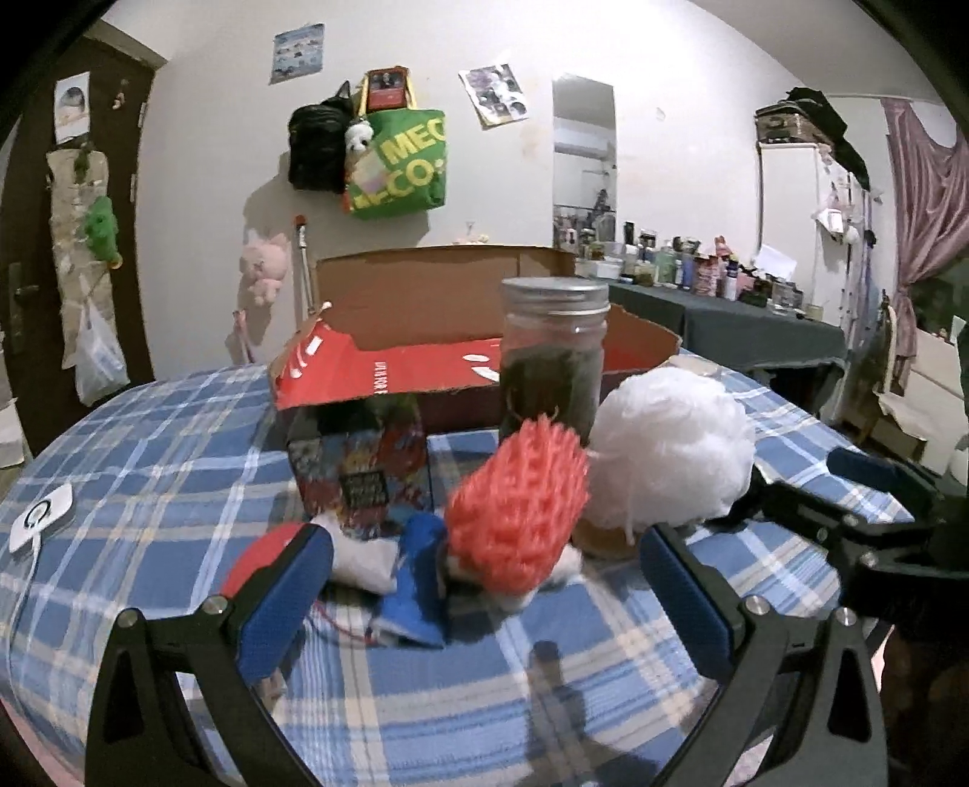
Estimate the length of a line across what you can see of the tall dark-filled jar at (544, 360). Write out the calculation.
True size ≈ 5.3 cm
Edges: (501, 359), (602, 362)
Size in the image = √((602 − 501)² + (362 − 359)²) = 101 px
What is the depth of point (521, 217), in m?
1.272
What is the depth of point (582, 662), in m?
0.122
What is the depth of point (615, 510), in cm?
16.5
